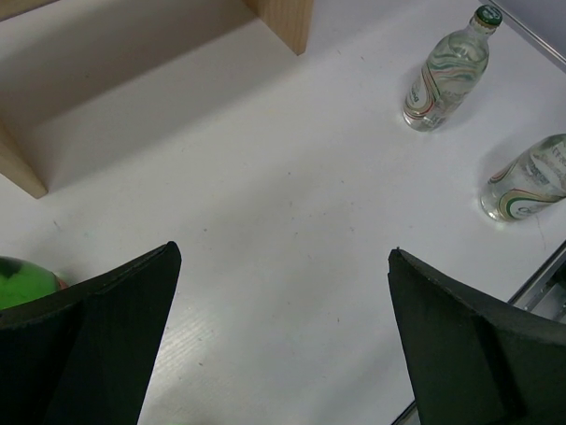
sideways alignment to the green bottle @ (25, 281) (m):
0.22 left
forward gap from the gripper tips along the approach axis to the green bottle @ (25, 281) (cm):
6
